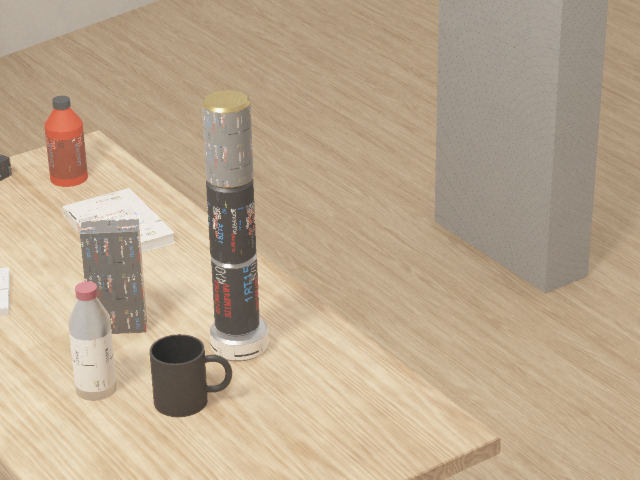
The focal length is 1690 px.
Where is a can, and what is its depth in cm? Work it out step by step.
Position in the image: (235, 297)
Edge pixels: (213, 296), (258, 293)
Size in pixels = sqrt((258 - 213)^2 + (296 - 293)^2) = 45 px
True size: about 6.6 cm
Distance = focal length * true size / size in pixels = 1690 * 6.6 / 45 = 247.9 cm
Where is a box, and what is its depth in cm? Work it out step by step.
Position in the image: (116, 271)
Edge pixels: (84, 279), (142, 274)
Size in pixels = sqrt((142 - 84)^2 + (279 - 274)^2) = 58 px
True size: about 8.5 cm
Distance = focal length * true size / size in pixels = 1690 * 8.5 / 58 = 247.7 cm
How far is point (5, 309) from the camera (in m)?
2.56
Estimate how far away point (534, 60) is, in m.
3.87
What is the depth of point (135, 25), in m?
5.60
